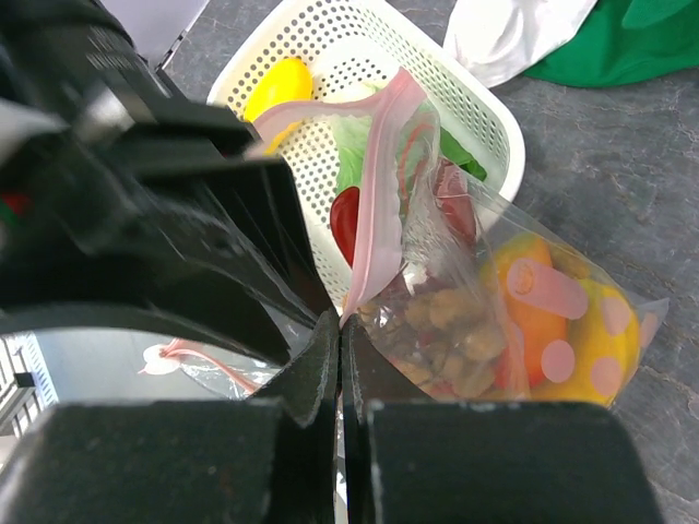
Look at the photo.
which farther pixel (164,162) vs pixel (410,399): pixel (164,162)
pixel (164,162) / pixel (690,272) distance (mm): 397
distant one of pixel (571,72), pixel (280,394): pixel (571,72)
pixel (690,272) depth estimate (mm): 339
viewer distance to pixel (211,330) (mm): 166
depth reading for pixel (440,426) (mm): 33
